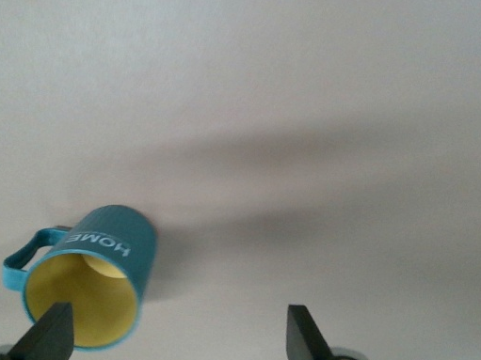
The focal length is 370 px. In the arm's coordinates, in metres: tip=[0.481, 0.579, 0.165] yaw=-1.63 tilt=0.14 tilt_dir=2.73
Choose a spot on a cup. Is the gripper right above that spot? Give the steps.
Cup: pixel (96, 267)
Spot straight below the gripper: (203, 201)
Offset right in the picture ≈ -0.096 m
Offset up in the picture ≈ -0.058 m
Picture right, in the arm's axes = (cos(yaw), sin(yaw)) = (cos(-1.63), sin(-1.63)) = (-0.059, -0.998)
Picture up, in the arm's axes = (-sin(yaw), cos(yaw)) = (0.998, -0.059)
Move = offset right · picture right + offset up · picture up = -0.096 · (-0.059, -0.998) + (-0.058) · (0.998, -0.059) = (-0.052, 0.099) m
Goal = tip + move = (0.481, 0.579) + (-0.052, 0.099) = (0.429, 0.678) m
Length of the move = √((-0.052)² + 0.099²) = 0.112 m
Lined up (within 0.02 m)? 0.112 ≥ 0.02, so no
